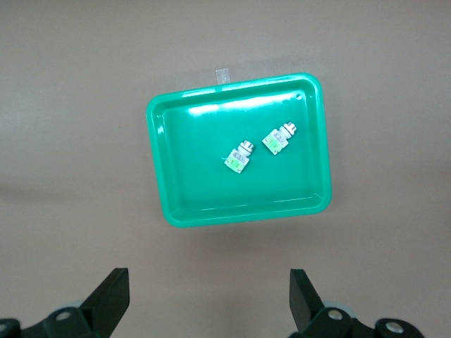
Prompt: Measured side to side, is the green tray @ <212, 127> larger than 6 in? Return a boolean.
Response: True

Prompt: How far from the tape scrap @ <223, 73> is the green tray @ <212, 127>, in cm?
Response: ~10.4 cm

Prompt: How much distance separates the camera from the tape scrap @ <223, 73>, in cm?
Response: ~52.3 cm

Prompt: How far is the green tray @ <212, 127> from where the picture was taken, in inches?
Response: ~21.3 in

